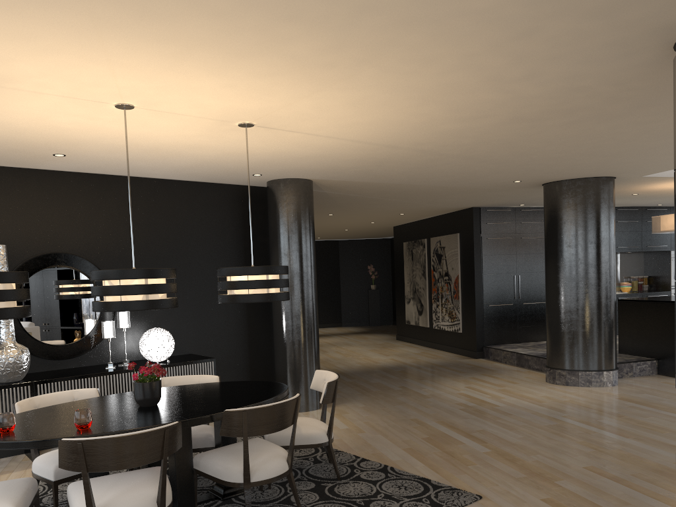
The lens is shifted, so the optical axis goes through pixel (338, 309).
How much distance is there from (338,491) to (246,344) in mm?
3228

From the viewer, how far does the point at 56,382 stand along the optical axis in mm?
5222

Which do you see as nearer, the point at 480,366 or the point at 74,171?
the point at 74,171

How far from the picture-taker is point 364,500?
405cm

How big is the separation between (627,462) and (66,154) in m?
5.37

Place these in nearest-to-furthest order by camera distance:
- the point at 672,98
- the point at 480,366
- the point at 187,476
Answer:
the point at 187,476, the point at 672,98, the point at 480,366

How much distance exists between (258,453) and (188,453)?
449mm

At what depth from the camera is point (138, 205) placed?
626cm

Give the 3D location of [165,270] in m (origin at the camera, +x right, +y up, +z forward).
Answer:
(-1.10, 0.24, 3.71)

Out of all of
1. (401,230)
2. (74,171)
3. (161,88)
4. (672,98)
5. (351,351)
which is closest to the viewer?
(161,88)

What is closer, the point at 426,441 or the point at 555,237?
the point at 426,441

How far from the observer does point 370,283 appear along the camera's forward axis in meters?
18.3

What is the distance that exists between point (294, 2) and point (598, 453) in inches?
168

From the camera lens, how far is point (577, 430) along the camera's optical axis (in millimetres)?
5654

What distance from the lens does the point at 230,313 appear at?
699cm

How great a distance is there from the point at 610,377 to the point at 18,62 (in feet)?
24.1

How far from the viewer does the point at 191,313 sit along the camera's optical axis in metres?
6.68

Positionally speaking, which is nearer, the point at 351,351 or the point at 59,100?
the point at 59,100

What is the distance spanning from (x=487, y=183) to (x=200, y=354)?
4.29 m

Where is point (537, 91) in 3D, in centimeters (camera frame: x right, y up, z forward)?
(130, 142, 380)

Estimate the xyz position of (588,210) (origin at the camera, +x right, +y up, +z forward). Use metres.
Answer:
(3.25, 1.28, 7.55)

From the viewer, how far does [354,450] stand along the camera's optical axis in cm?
529

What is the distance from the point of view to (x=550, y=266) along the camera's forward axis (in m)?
7.90
